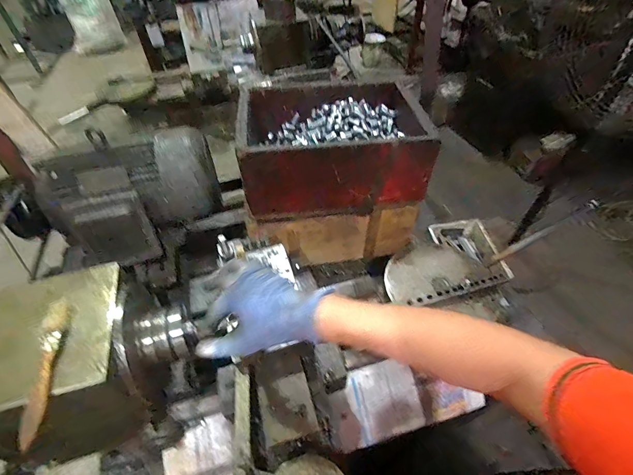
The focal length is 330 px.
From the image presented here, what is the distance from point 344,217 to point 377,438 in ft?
1.323

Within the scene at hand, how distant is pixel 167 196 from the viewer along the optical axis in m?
0.634

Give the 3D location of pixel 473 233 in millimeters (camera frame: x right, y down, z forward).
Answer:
(383, -11, 813)

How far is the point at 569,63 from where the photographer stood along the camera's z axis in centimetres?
152.1

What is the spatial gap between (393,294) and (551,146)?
1.963 m

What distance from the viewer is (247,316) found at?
0.336m

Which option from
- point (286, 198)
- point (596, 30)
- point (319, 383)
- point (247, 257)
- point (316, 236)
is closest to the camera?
point (319, 383)

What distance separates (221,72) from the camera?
1068 millimetres

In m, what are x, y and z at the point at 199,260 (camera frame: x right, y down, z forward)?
(-0.285, 0.055, 0.811)

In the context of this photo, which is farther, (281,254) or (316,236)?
(316,236)

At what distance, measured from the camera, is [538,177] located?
7.154 feet

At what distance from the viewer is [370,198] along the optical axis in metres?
0.646

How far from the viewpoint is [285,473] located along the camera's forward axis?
384 millimetres

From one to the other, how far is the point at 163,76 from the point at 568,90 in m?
1.824

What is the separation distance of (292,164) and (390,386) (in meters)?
0.425

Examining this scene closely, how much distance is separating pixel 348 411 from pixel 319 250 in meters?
0.324

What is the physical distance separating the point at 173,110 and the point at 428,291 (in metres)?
1.252

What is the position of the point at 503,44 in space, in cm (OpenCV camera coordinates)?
(104.9, -108.1, 186.7)

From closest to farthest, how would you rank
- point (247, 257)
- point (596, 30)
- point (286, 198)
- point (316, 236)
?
point (247, 257) < point (286, 198) < point (316, 236) < point (596, 30)

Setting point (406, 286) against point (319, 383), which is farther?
point (406, 286)

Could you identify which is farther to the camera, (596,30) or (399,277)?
(596,30)

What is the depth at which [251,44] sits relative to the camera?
3.783 ft

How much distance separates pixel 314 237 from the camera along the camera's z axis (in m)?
0.714
